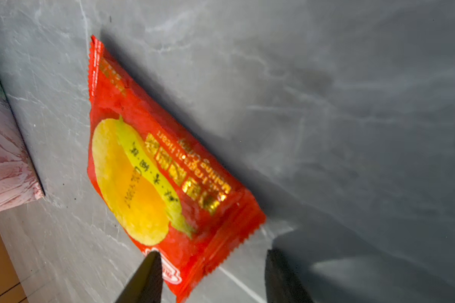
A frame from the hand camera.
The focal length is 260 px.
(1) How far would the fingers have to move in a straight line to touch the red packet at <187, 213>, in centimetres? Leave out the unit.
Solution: 1.9
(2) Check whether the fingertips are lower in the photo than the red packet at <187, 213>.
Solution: yes
